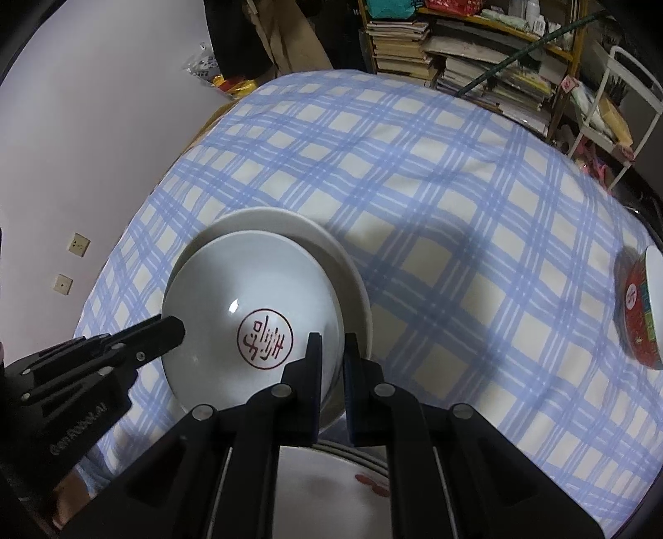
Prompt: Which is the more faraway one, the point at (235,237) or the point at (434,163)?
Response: the point at (434,163)

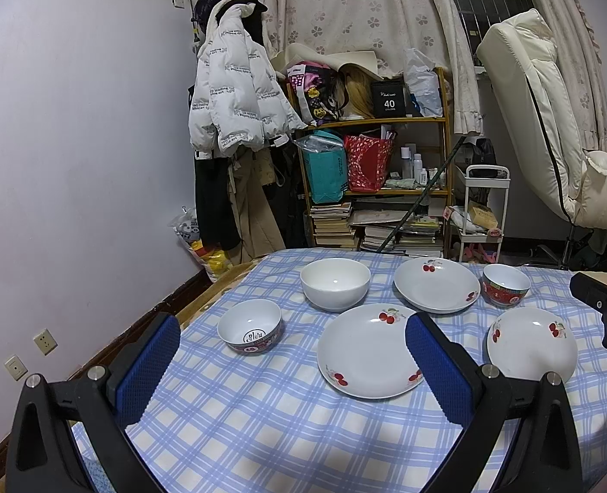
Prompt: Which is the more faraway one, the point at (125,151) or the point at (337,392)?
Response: the point at (125,151)

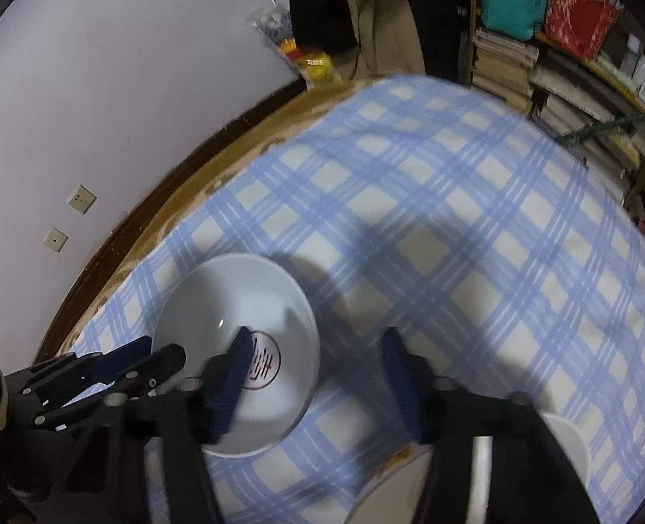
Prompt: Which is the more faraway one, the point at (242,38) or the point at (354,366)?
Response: the point at (242,38)

